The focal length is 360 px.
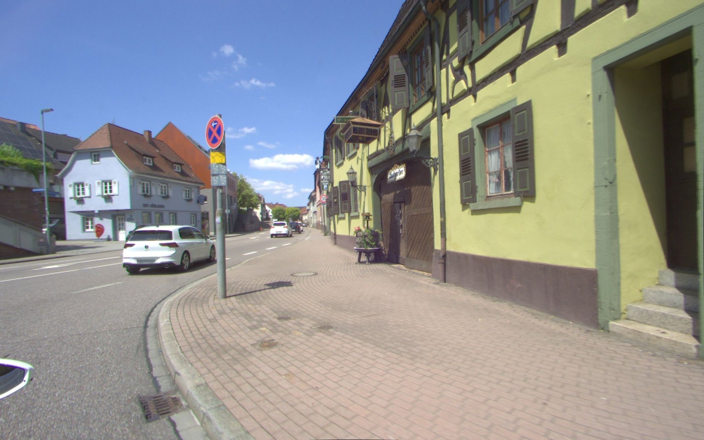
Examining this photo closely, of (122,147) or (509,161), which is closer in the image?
(509,161)

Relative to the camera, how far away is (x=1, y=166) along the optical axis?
69.5ft

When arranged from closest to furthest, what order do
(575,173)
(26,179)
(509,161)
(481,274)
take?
1. (575,173)
2. (509,161)
3. (481,274)
4. (26,179)

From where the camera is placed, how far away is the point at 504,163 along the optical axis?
20.9 feet

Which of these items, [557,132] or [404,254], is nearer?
[557,132]

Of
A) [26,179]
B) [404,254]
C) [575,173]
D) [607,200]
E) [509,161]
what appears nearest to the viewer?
[607,200]

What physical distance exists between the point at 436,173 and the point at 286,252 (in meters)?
9.67

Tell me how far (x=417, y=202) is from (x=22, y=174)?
25.5 metres

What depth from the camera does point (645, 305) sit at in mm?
4374

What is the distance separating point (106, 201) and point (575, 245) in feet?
118

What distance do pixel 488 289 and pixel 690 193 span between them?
10.2ft

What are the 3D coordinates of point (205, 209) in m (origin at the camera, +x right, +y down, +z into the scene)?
(-19.55, -2.25, 47.80)

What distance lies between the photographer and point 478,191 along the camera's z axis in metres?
6.85

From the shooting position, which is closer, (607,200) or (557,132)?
(607,200)

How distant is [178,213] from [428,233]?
33.7 metres

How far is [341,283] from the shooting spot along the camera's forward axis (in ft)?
27.2

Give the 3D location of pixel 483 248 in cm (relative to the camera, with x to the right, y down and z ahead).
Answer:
(245, 39, 672)

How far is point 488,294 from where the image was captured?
21.5 ft

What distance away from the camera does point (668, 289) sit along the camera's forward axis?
4.34 metres

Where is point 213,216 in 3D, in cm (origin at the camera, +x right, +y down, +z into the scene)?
(-1856, -131, 4797)

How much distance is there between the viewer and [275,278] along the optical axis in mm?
9446

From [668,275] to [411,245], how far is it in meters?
6.58

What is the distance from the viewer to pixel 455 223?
7665mm
